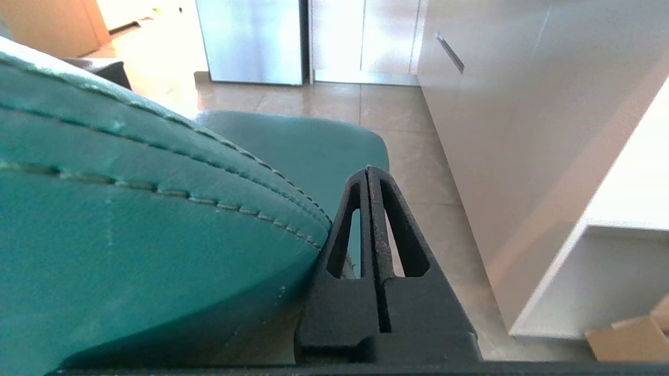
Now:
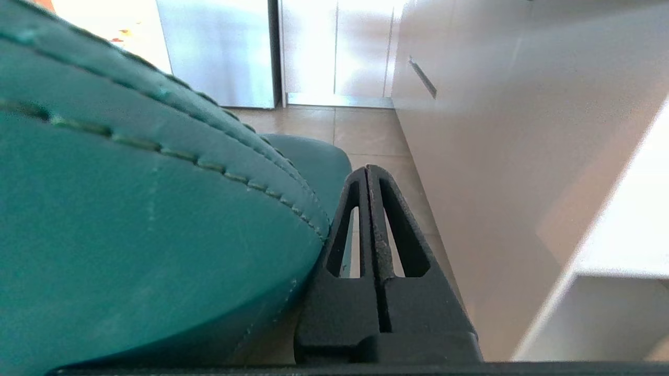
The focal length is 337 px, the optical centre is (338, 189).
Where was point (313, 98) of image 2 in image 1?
[339, 75]
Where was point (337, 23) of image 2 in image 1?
[366, 0]
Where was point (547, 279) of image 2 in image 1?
[562, 232]
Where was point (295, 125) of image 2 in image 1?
[321, 101]
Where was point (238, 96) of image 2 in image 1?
[267, 73]
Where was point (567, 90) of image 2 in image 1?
[589, 63]
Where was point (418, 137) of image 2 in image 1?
[443, 113]
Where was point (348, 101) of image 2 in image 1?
[374, 78]
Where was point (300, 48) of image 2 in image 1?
[328, 25]
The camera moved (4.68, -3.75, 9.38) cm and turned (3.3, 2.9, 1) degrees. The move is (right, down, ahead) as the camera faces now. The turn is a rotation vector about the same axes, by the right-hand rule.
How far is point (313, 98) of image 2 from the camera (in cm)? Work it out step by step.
In image 1: (339, 75)
Lens distortion: small
With the camera's turn undone = (339, 75) rotated by (-3.3, -2.9, -1) degrees = (320, 96)
Disparity in x = 320 - 313 = 7 px, too small to triangulate
Estimated depth ~ 224.9 cm
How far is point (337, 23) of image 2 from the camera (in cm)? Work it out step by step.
In image 1: (366, 0)
Lens distortion: small
With the camera's turn undone = (366, 0) rotated by (-3.3, -2.9, -1) degrees = (345, 25)
Disparity in x = 345 - 337 = 8 px, too small to triangulate
Estimated depth ~ 194.1 cm
